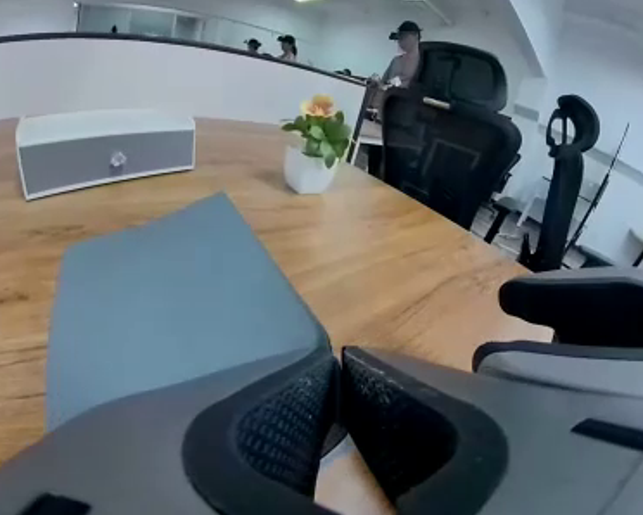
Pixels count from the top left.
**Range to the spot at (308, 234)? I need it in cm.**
Around 31.9 cm.

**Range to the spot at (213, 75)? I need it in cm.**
Around 69.1 cm.

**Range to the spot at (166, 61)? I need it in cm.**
Around 58.6 cm.

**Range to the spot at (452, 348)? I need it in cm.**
Around 21.9 cm.

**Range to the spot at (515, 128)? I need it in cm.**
Around 58.1 cm.

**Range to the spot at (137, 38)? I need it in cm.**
Around 49.9 cm.

